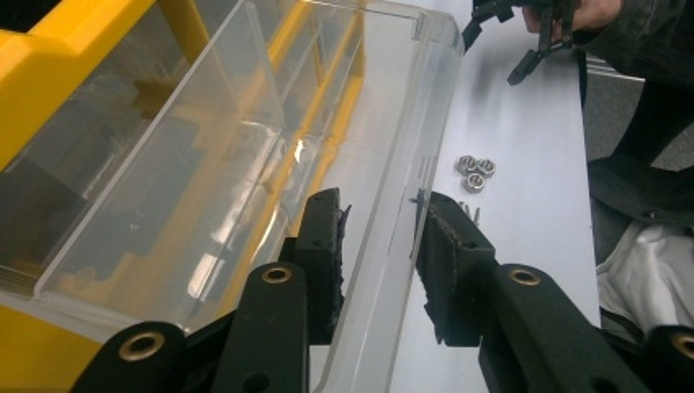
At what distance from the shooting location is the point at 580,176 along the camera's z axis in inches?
16.74

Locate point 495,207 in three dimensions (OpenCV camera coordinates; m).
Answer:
(0.171, 0.012, 0.410)

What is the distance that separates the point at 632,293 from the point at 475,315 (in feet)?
1.533

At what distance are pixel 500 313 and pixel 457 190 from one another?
1.210 feet

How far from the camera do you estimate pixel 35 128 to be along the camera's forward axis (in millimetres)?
88

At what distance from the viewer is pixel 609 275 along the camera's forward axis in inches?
17.66

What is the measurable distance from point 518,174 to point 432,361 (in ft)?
0.792

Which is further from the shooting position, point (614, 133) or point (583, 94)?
point (614, 133)

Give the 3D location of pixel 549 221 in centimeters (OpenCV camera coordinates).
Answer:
(22.8, 2.8, 39.9)

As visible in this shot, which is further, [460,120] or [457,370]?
[460,120]

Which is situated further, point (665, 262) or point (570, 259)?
point (665, 262)

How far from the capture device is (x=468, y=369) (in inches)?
13.03

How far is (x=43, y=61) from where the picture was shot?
0.086m

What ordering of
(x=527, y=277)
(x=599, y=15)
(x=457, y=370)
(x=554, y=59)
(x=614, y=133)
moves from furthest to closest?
(x=614, y=133), (x=554, y=59), (x=599, y=15), (x=457, y=370), (x=527, y=277)

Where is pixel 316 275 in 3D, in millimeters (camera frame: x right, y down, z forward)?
(-7, 17, 79)

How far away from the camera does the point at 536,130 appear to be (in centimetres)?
46.0

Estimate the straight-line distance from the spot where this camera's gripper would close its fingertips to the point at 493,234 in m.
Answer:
0.321

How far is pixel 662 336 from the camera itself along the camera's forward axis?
0.059 meters

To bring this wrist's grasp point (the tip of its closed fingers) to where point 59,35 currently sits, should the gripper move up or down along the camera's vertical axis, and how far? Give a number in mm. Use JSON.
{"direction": "up", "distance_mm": 50}

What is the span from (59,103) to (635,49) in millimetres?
569

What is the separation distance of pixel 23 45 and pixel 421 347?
349 millimetres

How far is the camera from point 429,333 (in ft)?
1.142

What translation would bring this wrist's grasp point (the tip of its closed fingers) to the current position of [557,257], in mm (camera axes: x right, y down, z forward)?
(215, 58, 264)

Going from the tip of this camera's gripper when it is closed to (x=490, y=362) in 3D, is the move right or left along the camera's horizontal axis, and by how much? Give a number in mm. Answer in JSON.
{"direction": "right", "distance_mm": 19}

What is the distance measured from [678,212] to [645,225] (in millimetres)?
38

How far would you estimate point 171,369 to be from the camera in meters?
0.053

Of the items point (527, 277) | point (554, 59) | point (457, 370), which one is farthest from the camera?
point (554, 59)
